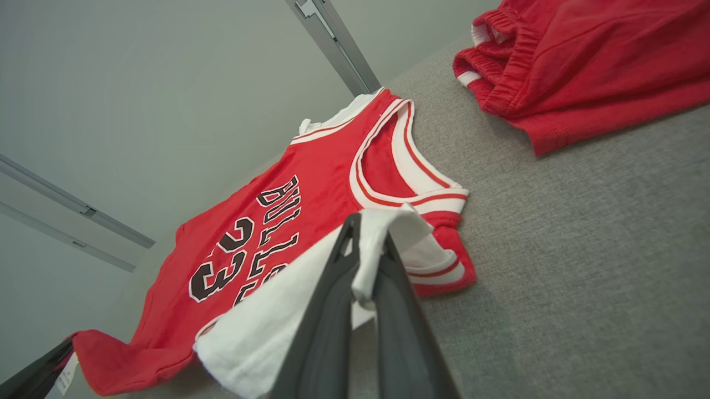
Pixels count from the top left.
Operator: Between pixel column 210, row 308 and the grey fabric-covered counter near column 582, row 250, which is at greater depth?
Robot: Pixel column 210, row 308 is more distant.
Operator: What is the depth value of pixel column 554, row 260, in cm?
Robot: Pixel column 554, row 260 sits about 12.9 cm away.
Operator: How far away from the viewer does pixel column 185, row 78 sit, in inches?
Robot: I'd say 23.4 in.
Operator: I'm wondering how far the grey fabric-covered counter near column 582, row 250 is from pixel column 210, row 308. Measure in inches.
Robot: Estimated: 11.2 in.
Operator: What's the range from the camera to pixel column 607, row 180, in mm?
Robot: That's 135 mm.
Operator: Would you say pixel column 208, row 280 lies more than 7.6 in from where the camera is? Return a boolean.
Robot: true
